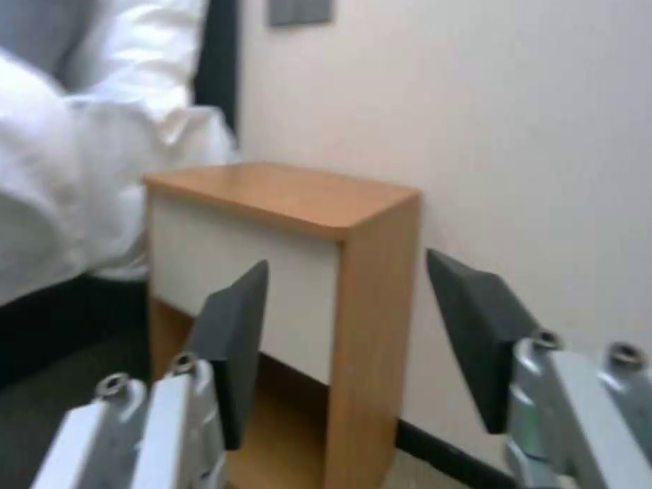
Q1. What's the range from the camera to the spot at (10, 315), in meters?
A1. Around 0.501 metres

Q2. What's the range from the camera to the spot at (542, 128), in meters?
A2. Around 0.569 metres

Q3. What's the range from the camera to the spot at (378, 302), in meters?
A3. Around 0.536 metres

